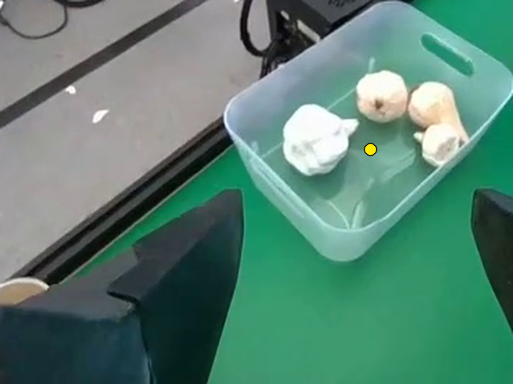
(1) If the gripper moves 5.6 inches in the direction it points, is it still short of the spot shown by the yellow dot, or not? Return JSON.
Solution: {"value": true}
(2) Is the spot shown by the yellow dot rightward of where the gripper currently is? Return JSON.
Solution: {"value": true}
